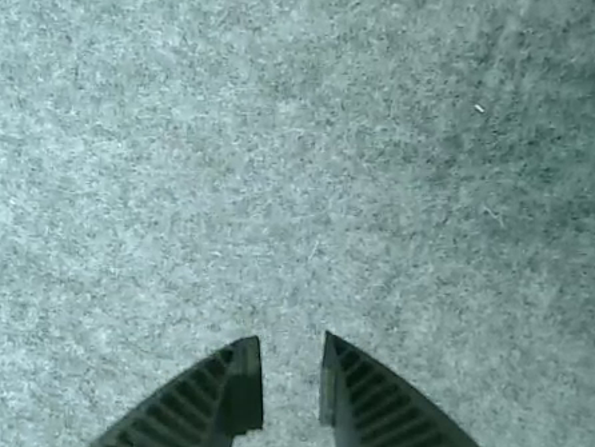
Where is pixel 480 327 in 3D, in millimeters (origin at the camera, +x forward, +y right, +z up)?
(219, 67, -38)

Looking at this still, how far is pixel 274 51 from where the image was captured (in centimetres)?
21.7

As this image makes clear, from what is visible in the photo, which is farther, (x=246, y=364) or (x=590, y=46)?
(x=590, y=46)

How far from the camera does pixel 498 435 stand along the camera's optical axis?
0.221 metres

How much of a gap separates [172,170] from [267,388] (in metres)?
0.092

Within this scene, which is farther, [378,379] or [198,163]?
[198,163]

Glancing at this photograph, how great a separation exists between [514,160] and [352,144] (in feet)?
0.184

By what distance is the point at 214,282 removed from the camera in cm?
23.2

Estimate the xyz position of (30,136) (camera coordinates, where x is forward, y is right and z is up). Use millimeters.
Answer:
(235, -103, 33)

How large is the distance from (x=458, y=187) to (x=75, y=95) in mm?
146

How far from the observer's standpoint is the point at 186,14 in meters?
0.220

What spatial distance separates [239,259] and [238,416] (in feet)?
0.371

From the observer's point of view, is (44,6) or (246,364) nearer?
(246,364)

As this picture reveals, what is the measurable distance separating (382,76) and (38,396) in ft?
0.621

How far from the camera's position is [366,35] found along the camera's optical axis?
0.212 meters

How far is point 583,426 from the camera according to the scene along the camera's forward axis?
0.216m

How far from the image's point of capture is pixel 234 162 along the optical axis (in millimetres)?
225

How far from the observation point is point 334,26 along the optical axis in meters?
0.213

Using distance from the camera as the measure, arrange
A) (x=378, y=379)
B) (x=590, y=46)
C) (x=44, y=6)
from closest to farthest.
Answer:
1. (x=378, y=379)
2. (x=590, y=46)
3. (x=44, y=6)

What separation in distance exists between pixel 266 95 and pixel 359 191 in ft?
0.159

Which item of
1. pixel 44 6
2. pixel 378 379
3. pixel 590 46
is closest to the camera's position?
pixel 378 379

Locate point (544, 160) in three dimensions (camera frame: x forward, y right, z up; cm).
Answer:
(20.9, 8.5, 2.1)

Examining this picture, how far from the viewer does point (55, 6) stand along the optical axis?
22.6 centimetres
